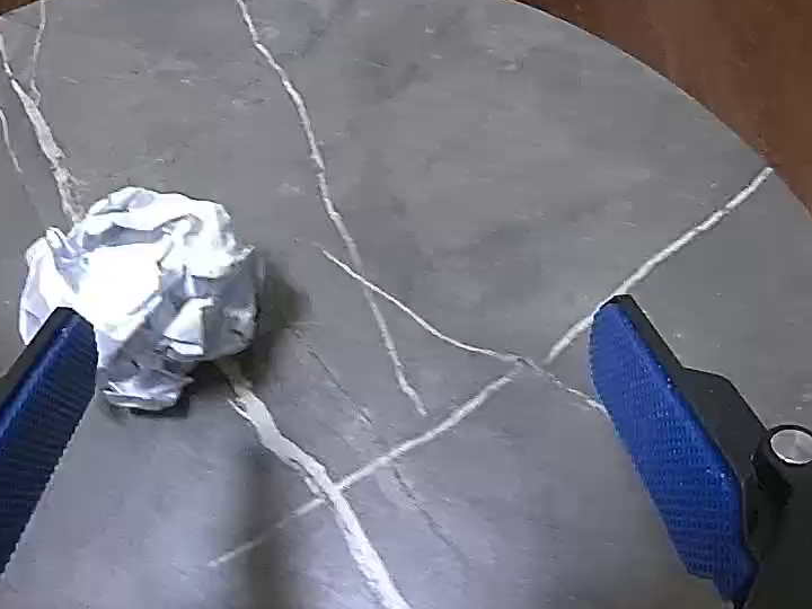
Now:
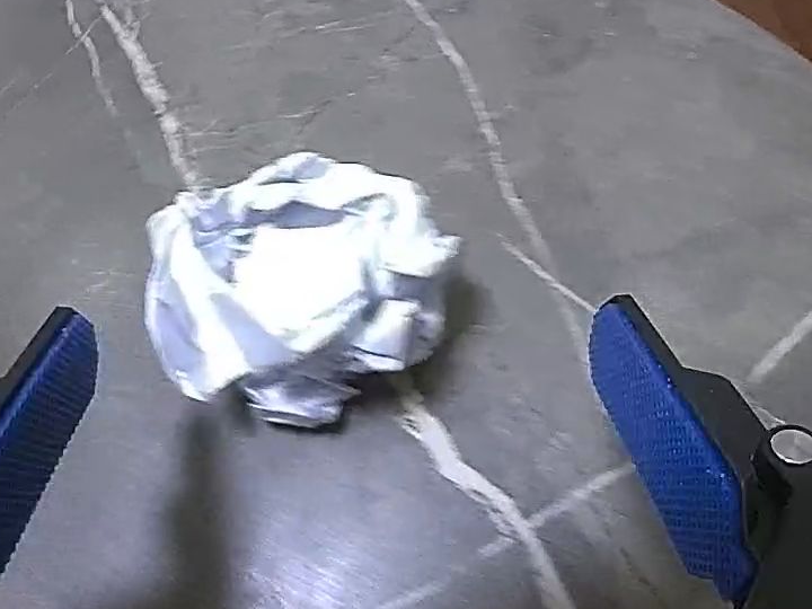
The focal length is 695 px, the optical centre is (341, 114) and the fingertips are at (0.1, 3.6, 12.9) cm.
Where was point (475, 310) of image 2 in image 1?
[296, 310]
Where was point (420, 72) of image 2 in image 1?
[263, 112]
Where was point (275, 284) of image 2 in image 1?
[102, 293]
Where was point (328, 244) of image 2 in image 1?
[142, 256]
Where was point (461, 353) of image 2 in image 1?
[284, 346]
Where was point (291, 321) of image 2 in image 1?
[112, 319]
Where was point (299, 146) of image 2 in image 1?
[149, 183]
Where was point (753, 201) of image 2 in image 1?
[561, 194]
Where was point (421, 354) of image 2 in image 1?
[236, 345]
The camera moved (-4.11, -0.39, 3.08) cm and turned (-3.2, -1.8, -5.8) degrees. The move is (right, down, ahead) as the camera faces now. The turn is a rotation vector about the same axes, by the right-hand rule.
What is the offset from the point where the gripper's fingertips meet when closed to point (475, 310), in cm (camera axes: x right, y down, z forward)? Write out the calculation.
Match in image 1: (296, 310)
Lens distortion: small
Corrected for the turn = (296, 310) rotated by (3.2, 1.8, 5.8) degrees = (301, 264)
Parallax in x = 301 - 475 = -174 px
Pixels from centre = 301 - 341 = -40 px
Depth = (focal length × move right - pixels from centre × move ahead) / parallax = (695 × (-4.11) - (-40) × 3.08) / (-174) = (-2856.45 - (-123.2)) / (-174) = -2733.25 / (-174) = 15.7 cm
Right of the camera ≈ 3.2 cm
Down from the camera ≈ 4.6 cm
From the fingertips = (right, down, depth) - fingertips = (3.2, 4.6, 15.7) - (0.1, 3.6, 12.9) = (3.1, 1.0, 2.8) cm
Is that point where the fingertips would close? no
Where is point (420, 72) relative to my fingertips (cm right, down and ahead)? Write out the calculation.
Match in image 1: (263, 112)
Lens distortion: small
Corrected for the turn = (263, 112) rotated by (3.2, 1.8, 5.8) degrees = (287, 66)
Parallax in x = 287 - 420 = -133 px
Pixels from centre = 287 - 341 = -54 px
Depth = (focal length × move right - pixels from centre × move ahead) / parallax = (695 × (-4.11) - (-54) × 3.08) / (-133) = (-2856.45 - (-166.32)) / (-133) = -2690.13 / (-133) = 20.2 cm
Right of the camera = (x - centre x) × depth / focal length = (420 - 341) × 20.2 / 695 = 2.3 cm
Down from the camera = (y - centre y) × depth / focal length = (72 - 114) × 20.2 / 695 = -1.2 cm
From the fingertips = (right, down, depth) - fingertips = (2.3, -1.2, 20.2) - (0.1, 3.6, 12.9) = (2.2, -4.8, 7.3) cm
Is that point where the fingertips would close? no
